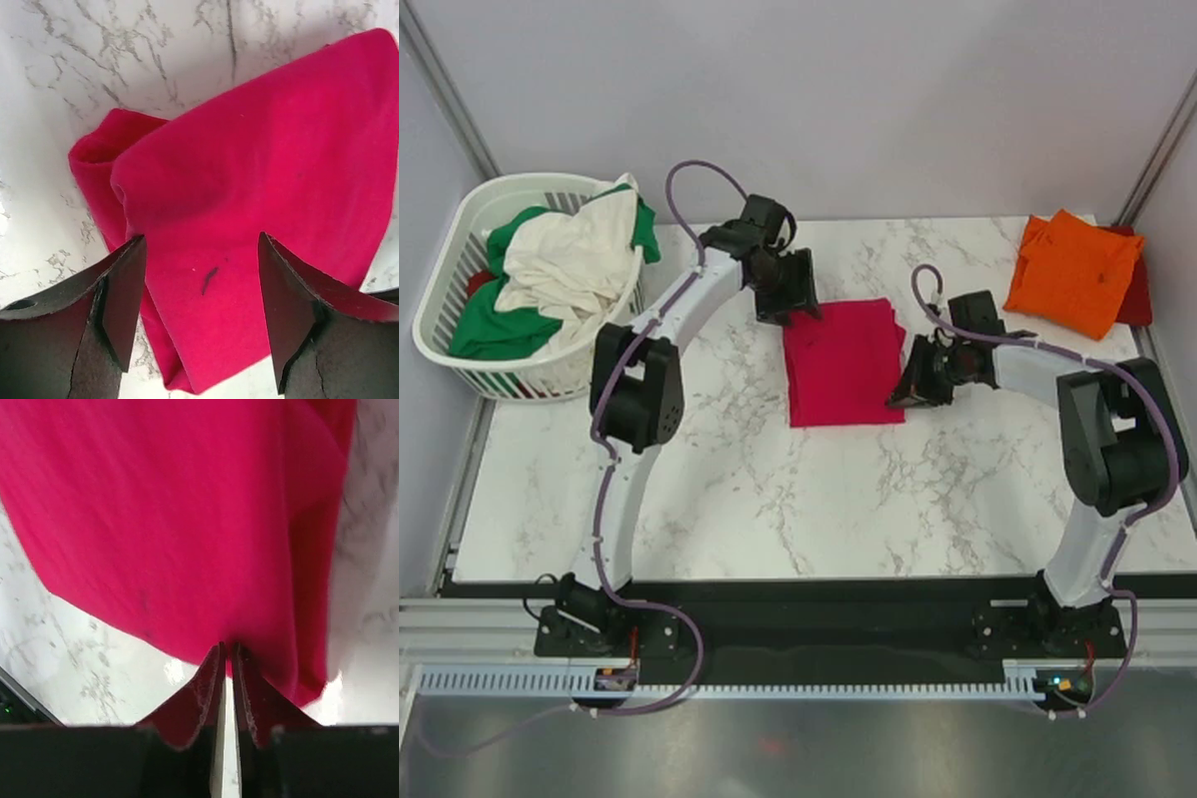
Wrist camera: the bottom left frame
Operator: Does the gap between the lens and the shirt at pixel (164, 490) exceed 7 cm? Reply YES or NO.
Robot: YES
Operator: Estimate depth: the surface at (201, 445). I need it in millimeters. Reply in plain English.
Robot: In this image, the depth of the surface at (201, 445) is roughly 118 mm.
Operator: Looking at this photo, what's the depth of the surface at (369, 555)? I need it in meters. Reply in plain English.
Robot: The camera is separated from the surface at (369, 555) by 0.124 m.
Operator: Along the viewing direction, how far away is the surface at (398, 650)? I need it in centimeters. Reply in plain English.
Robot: From where the picture was taken, the surface at (398, 650) is about 13.0 cm away.
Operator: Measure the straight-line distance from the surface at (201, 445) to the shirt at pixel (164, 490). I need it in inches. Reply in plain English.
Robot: Going straight from the surface at (201, 445) to the shirt at pixel (164, 490) covers 0.9 in.
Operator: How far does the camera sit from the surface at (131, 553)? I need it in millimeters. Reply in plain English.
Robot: The camera sees the surface at (131, 553) at a depth of 163 mm.
